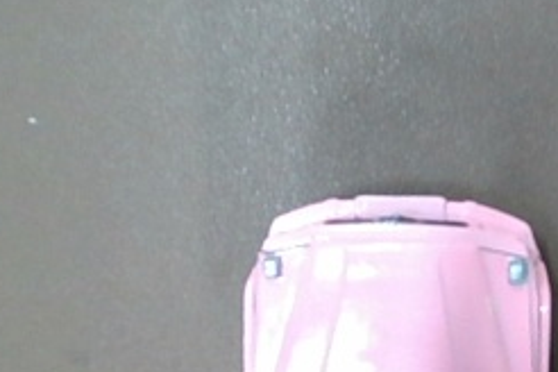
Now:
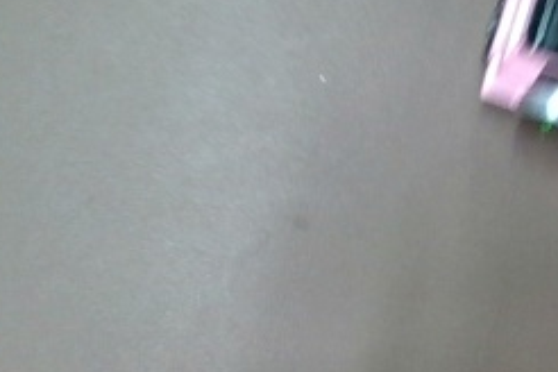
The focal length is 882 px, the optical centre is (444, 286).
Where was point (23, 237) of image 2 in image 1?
out of view
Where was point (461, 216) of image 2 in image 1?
hidden
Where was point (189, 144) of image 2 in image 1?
out of view
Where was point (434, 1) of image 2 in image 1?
out of view
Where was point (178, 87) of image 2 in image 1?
out of view
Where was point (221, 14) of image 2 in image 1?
out of view
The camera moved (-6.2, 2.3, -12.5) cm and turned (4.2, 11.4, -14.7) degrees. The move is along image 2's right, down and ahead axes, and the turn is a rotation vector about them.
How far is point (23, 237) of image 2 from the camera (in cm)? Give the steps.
In image 1: out of view, so can't triangulate
Depth by eye ≈ 26.8 cm
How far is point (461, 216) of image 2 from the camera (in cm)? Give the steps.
In image 1: hidden, so can't triangulate
Depth by eye ≈ 28.3 cm
